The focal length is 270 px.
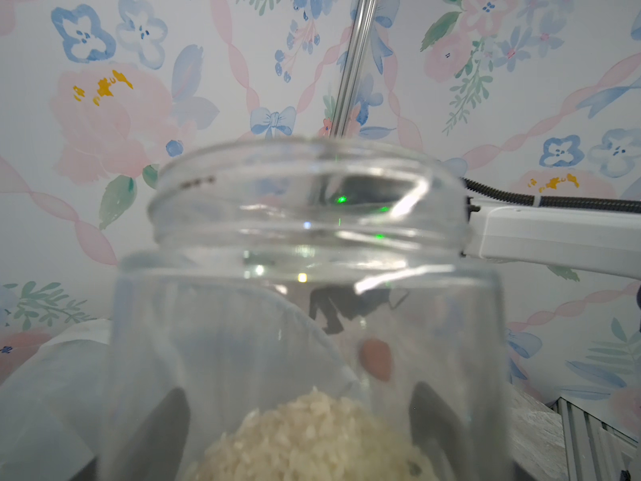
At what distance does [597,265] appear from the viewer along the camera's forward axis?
0.944ft

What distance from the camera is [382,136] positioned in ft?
2.441

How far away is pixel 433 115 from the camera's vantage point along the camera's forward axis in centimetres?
66.2

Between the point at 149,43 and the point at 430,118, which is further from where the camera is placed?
the point at 430,118

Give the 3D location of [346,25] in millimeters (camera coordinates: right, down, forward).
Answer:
(60, -490, 671)

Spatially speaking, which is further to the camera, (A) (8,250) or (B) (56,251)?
(B) (56,251)

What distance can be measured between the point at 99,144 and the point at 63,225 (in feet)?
0.406

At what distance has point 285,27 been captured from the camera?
1.774 feet

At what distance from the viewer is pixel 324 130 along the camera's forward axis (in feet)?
2.531

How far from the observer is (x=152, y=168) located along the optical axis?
0.439 metres

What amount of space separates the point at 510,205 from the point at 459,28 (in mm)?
491

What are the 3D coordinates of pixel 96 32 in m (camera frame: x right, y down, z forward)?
(-0.285, -0.247, 0.324)

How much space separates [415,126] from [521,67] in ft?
0.686

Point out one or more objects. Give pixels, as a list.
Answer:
- clear glass jar (305, 291)

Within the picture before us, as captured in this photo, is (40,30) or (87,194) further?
(87,194)

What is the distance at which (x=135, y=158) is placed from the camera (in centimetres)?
41.2

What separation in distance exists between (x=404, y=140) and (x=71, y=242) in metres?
0.722

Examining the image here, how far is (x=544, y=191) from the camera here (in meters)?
0.579
